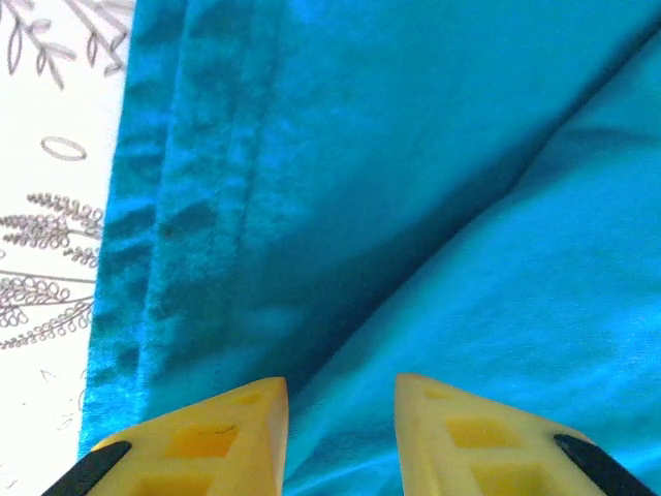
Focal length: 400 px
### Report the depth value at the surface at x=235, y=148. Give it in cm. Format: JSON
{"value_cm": 9.4}

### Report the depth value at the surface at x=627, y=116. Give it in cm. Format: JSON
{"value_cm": 12.2}

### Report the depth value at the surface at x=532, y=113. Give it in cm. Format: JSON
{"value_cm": 11.8}

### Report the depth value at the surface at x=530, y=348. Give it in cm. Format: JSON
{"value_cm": 13.9}

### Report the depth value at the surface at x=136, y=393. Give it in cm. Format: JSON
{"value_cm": 10.1}

